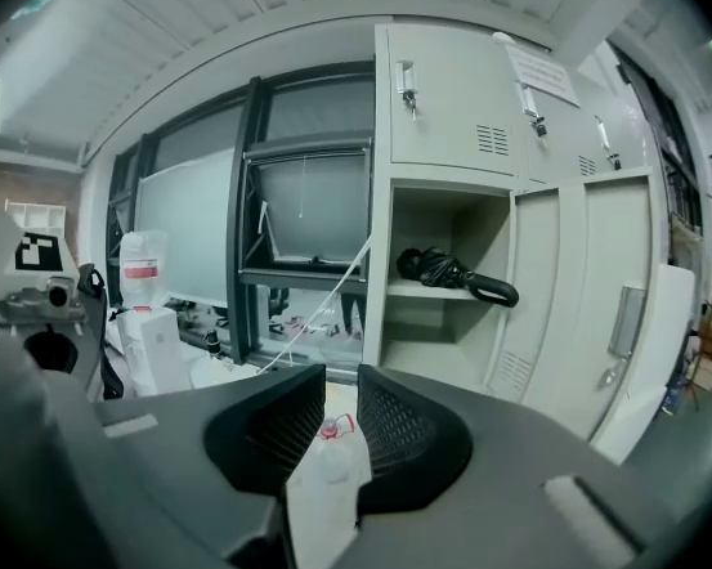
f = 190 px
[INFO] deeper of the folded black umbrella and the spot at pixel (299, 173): the spot at pixel (299, 173)
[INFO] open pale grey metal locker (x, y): (447, 117)
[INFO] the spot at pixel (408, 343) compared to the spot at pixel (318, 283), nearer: the spot at pixel (408, 343)
